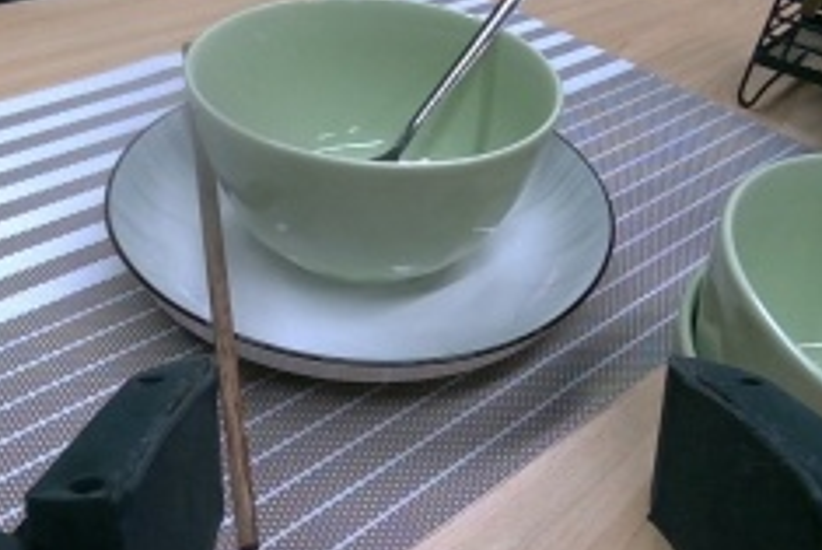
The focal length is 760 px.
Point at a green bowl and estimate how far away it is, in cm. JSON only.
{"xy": [320, 68], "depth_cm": 29.2}
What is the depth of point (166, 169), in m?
0.292
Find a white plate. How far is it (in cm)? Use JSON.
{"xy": [424, 327], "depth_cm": 26.0}
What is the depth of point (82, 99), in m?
0.367
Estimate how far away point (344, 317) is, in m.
0.262
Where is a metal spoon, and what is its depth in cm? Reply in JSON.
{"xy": [445, 82], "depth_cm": 27.7}
